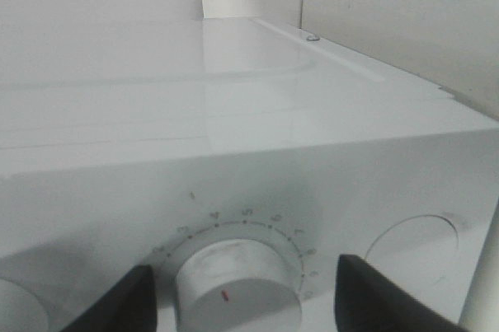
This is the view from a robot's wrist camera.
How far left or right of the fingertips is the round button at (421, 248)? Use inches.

Right: 2.5 in

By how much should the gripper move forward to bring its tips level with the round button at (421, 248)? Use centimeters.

2.0 cm

